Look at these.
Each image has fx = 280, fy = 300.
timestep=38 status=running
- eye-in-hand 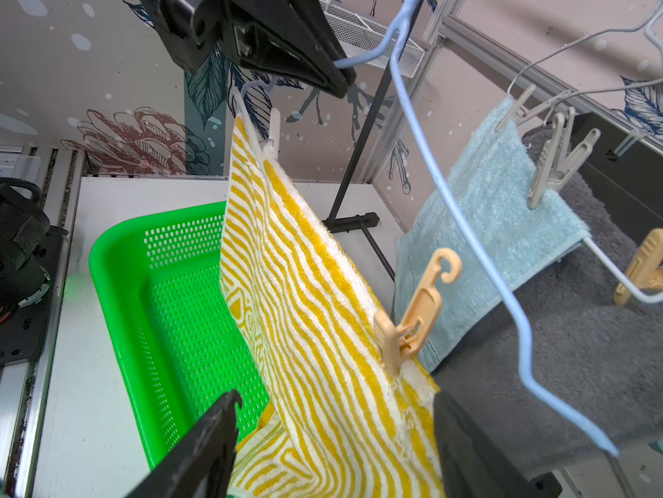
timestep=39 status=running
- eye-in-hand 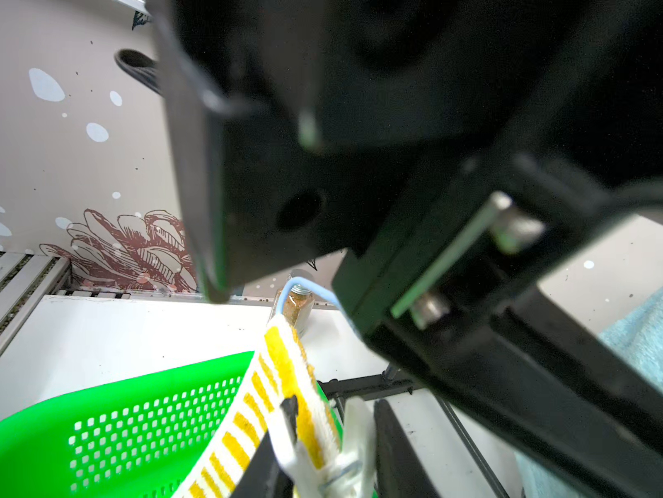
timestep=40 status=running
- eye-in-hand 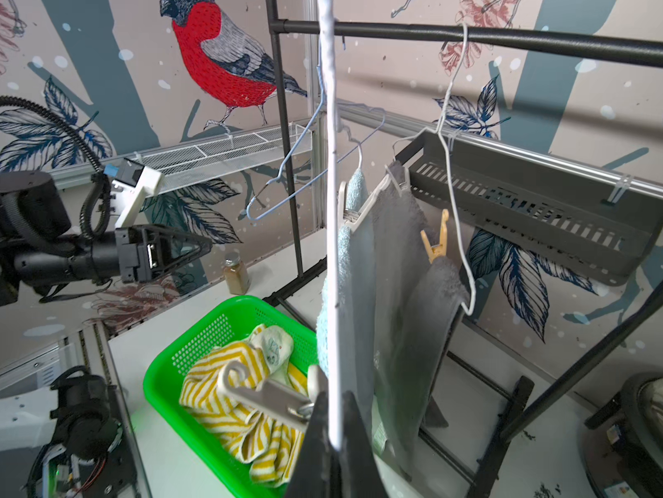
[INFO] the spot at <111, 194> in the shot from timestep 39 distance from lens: 16.4in
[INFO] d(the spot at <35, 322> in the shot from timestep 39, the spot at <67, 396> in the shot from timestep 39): 8.3in
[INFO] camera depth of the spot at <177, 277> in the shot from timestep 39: 20.3in
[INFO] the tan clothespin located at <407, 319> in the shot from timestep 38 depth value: 5.5in
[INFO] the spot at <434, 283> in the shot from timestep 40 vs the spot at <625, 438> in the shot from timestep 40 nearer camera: the spot at <434, 283> in the shot from timestep 40
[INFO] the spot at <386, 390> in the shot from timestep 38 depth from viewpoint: 5.9in
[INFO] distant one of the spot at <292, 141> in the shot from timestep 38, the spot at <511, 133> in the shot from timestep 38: the spot at <292, 141> in the shot from timestep 38
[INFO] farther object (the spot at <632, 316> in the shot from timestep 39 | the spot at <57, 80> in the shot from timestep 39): the spot at <57, 80> in the shot from timestep 39
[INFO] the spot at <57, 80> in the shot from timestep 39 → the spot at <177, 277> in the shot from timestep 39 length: 11.8in
